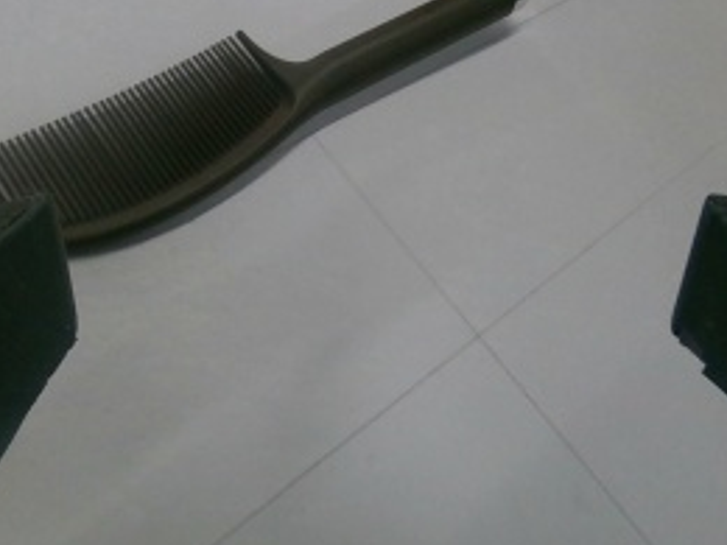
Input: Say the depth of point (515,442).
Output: approx. 190 millimeters
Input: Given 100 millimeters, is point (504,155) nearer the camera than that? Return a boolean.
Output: false
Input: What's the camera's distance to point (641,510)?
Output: approx. 190 millimeters
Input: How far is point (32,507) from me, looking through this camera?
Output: approx. 153 millimeters
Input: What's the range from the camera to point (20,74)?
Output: approx. 203 millimeters
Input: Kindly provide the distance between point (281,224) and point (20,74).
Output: approx. 105 millimeters
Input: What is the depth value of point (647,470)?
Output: approx. 196 millimeters
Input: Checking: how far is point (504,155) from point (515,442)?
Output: approx. 107 millimeters
